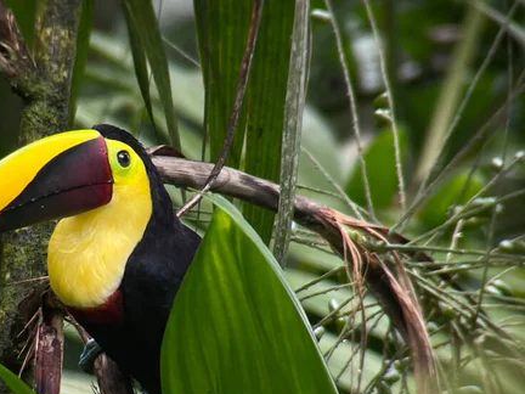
What does the brown tree branch near (333,235) measure across? Measure in metres.

approximately 0.03 meters

Report the depth value at the bird perched on branch near (91,237). Measure in metres.

approximately 1.31 meters

Depth of the brown tree branch near (333,235) from the viewer? Measure in metres.

approximately 1.16 meters

